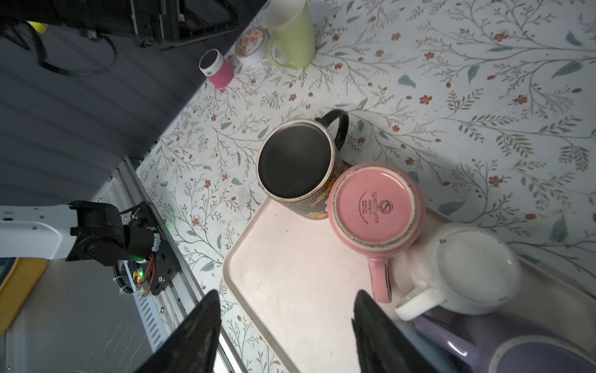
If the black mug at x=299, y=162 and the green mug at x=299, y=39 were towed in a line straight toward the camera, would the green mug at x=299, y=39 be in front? no
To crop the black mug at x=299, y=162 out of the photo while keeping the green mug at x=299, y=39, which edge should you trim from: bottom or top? bottom
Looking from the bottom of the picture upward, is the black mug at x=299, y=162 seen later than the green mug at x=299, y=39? no
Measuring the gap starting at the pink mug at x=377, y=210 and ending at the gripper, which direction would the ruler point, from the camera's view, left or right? left
